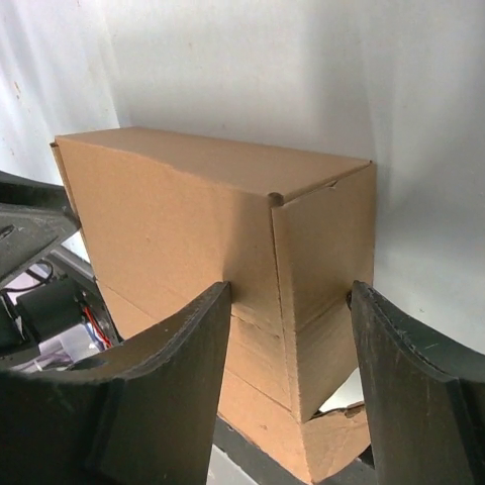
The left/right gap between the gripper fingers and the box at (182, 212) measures 0.044m to the left.
